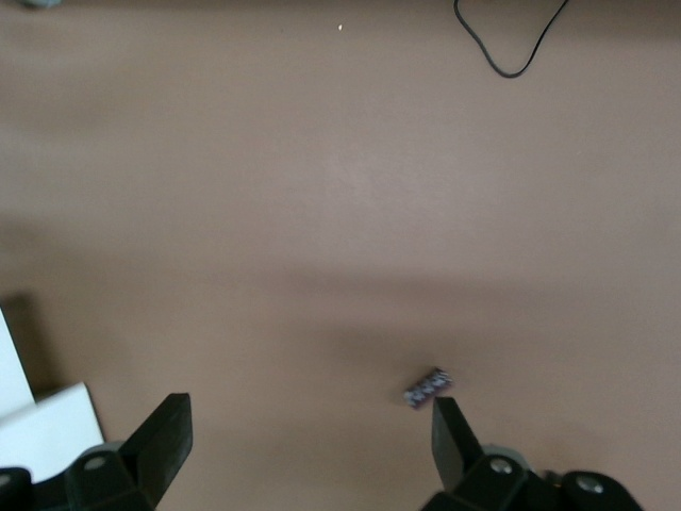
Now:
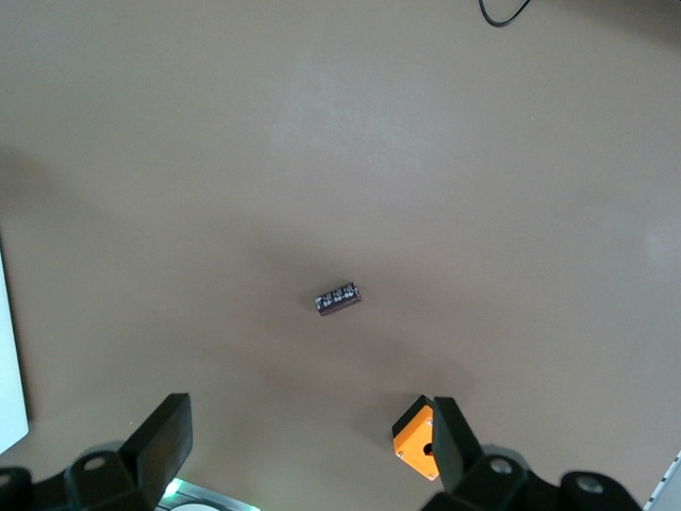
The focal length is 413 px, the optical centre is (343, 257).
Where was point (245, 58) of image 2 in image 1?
[276, 178]
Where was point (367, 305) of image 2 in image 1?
[461, 388]
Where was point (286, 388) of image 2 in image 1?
[398, 493]
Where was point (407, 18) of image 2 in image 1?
[421, 97]
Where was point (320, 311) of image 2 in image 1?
[413, 406]
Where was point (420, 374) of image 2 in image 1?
[539, 447]
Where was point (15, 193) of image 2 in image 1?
[97, 358]
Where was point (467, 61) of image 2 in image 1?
[493, 118]
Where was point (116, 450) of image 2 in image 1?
on the gripper
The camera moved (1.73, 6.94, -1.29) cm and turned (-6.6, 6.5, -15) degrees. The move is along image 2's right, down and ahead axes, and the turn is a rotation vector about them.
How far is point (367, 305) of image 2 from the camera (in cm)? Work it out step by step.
Same point in image 1: (461, 388)
Lens distortion: small
Without the rotation = (461, 388) rotated by (6.6, -6.5, 15) degrees = (380, 354)
Disparity in y = 354 - 305 = 49 px
Pixels from centre = 354 - 257 = 97 px
Depth = (focal length * move down - pixels from centre * move ahead) / disparity = (413 * 6.94 - 97 * (-1.29)) / 49 = (2866.22 - (-125.13)) / 49 = 2991.35 / 49 = 61.0 cm
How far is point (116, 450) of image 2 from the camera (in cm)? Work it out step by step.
Same point in image 1: it moves with the camera, so can't triangulate
Depth ~ 11.3 cm
